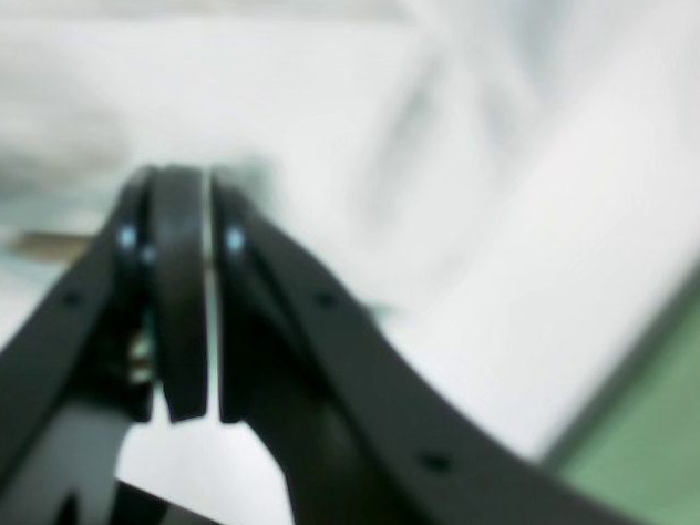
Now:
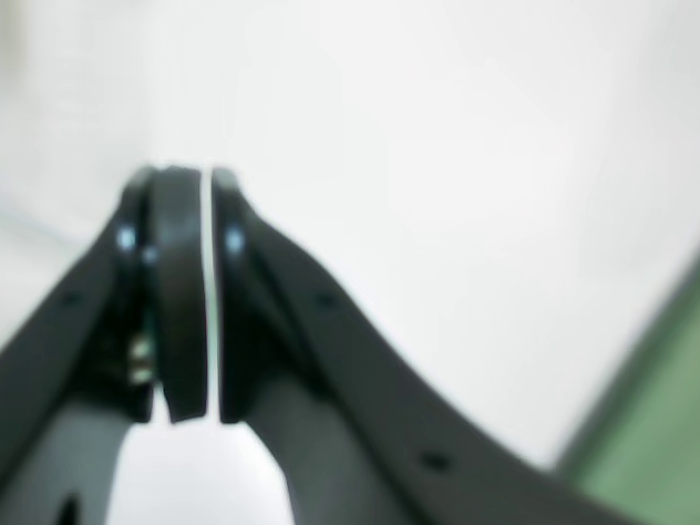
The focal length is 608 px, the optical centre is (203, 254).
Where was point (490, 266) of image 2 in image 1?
[582, 121]
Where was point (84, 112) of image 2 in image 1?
out of view
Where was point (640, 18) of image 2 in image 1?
out of view
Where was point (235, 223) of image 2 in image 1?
on the gripper
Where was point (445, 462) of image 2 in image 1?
on the gripper
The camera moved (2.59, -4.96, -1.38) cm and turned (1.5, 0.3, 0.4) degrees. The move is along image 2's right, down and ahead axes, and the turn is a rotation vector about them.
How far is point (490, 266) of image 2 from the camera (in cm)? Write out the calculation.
Match in image 1: (582, 121)
Lens distortion: small
Corrected for the turn = (582, 121) rotated by (-1.5, -0.3, -0.4) degrees = (575, 135)
Shift in y = 135 − 266 = -131 px
Pixels from centre = 135 − 254 = -119 px
Depth = (focal length × move down − pixels from centre × move ahead) ÷ shift = (608 × (-4.96) − (-119) × (-1.38)) ÷ (-131) = (-3015.68 − 164.22) ÷ (-131) = -3179.9 ÷ (-131) = 24.3 cm
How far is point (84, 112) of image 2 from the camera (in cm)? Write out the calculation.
Match in image 1: out of view, so can't triangulate
Depth by eye ≈ 17.8 cm
